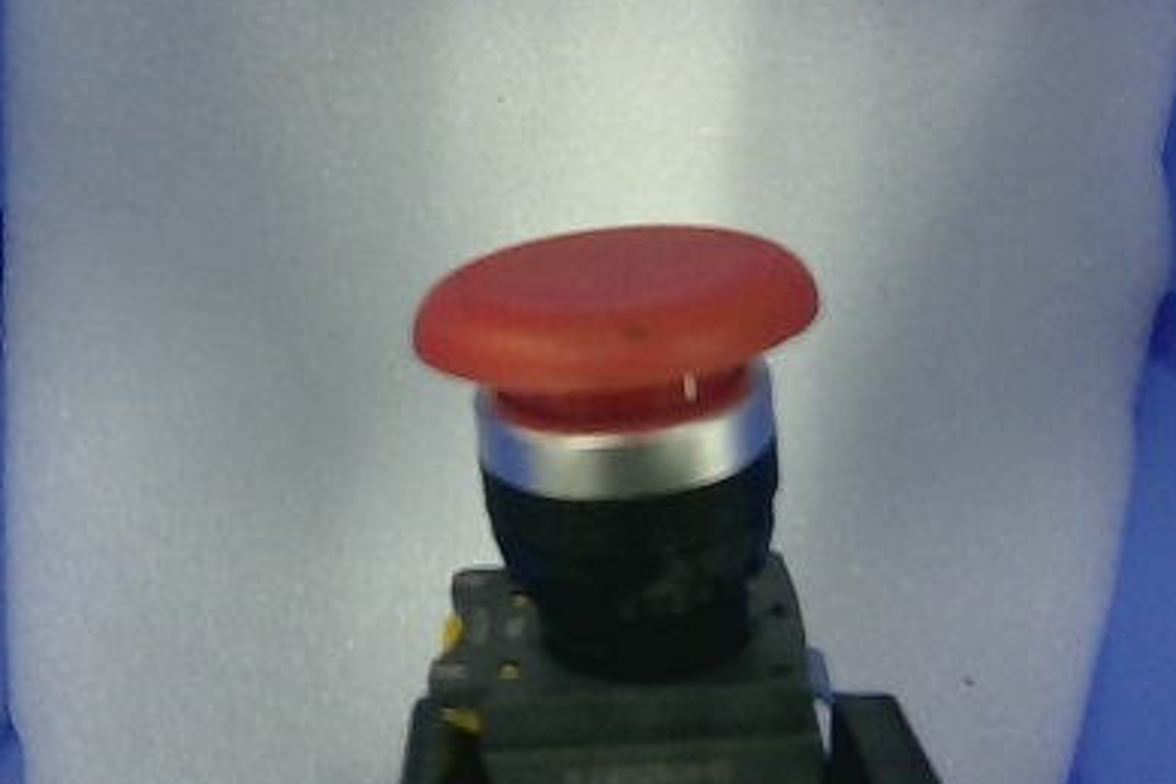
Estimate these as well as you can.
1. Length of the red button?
It's 39 mm long.
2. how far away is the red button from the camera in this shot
It's 133 mm away.
